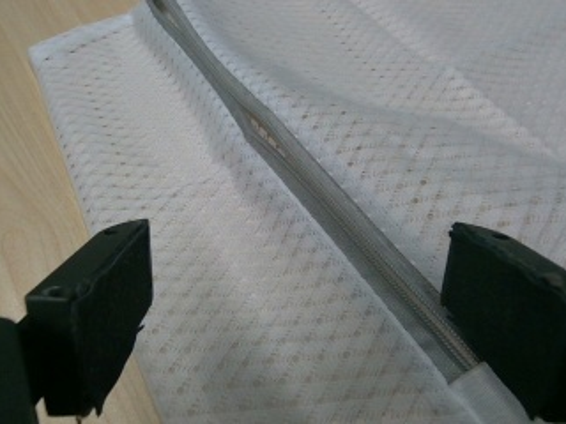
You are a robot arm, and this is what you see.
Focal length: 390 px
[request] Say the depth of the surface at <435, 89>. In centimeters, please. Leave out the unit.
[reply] 19.1
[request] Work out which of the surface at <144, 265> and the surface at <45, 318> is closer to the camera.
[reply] surface at <45, 318>
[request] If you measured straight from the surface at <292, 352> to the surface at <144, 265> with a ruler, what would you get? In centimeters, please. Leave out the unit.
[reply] 5.8
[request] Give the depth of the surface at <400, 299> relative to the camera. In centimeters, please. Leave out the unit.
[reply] 12.7
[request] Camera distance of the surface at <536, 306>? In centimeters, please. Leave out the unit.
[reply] 7.1
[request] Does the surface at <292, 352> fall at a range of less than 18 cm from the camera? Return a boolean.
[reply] True
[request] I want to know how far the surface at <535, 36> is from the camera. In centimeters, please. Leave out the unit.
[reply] 21.7
